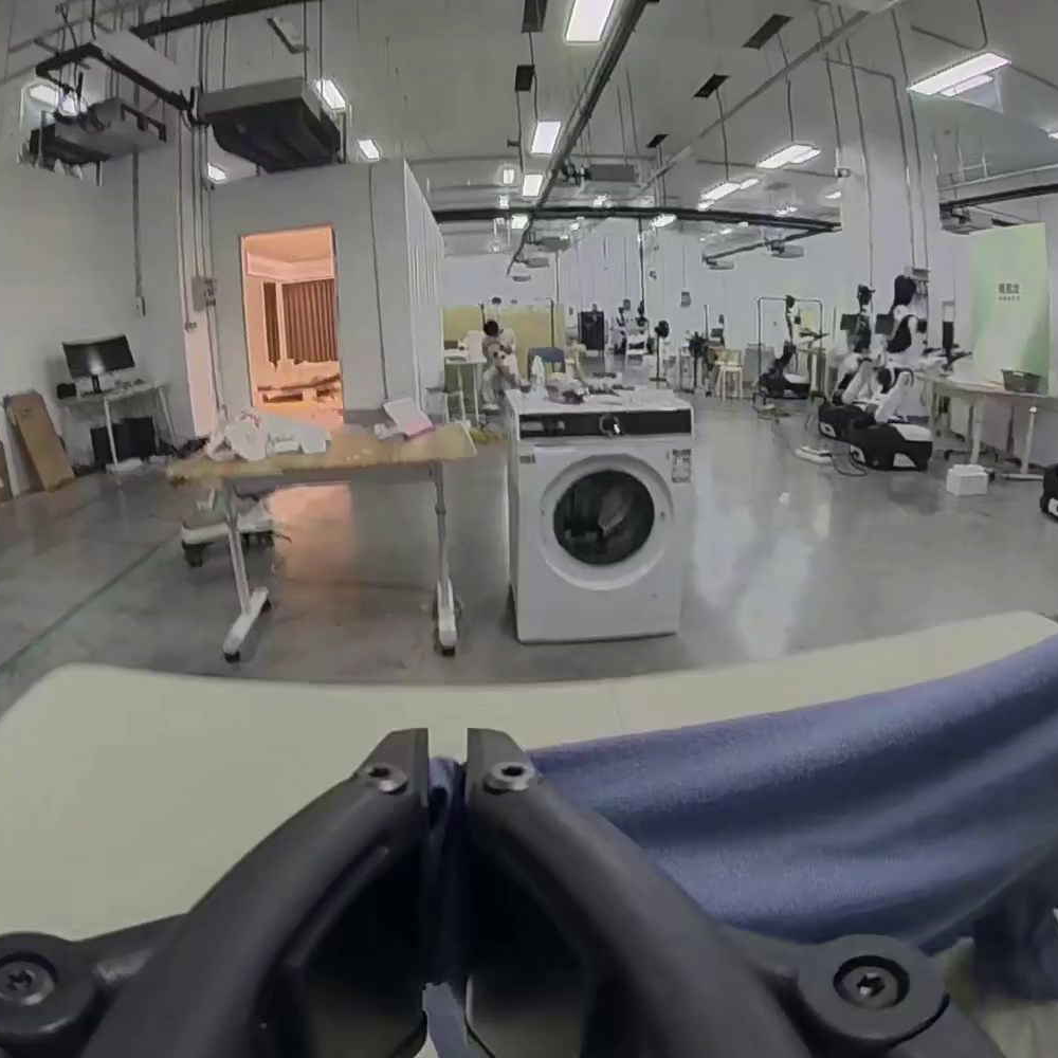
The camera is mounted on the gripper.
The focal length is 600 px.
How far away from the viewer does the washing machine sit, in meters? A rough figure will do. 2.0 m.
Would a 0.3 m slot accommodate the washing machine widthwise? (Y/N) N.
